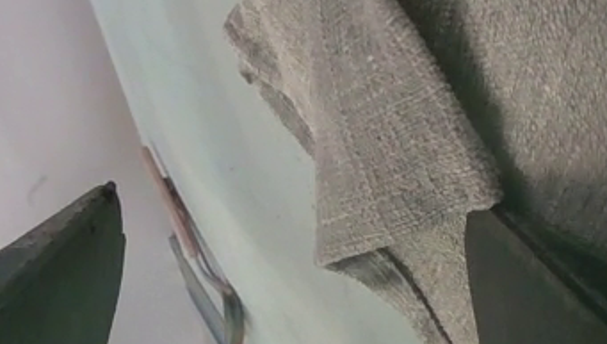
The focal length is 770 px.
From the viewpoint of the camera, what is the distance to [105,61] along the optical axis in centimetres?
79.8

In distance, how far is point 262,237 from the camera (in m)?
0.39

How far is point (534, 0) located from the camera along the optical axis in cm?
11.2

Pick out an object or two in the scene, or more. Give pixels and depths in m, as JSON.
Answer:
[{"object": "napkin", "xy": [378, 129], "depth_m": 0.157}]

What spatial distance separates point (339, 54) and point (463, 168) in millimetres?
38

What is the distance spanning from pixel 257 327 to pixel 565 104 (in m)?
0.44

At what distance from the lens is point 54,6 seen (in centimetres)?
75.7

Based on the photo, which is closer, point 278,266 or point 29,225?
point 278,266

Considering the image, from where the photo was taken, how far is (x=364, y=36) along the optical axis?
0.485ft

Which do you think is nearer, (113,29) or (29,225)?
(113,29)

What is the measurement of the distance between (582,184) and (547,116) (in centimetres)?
1.2

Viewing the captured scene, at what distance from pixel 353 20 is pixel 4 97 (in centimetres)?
69.7

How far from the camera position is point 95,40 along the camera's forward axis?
786mm

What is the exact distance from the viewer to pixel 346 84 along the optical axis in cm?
16.0

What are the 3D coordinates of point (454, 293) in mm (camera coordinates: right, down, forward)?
(34, 27, 173)

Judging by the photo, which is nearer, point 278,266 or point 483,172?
point 483,172

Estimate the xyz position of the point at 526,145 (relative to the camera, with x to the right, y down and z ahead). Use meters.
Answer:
(0.037, -0.005, 0.129)

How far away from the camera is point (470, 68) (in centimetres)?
13.5
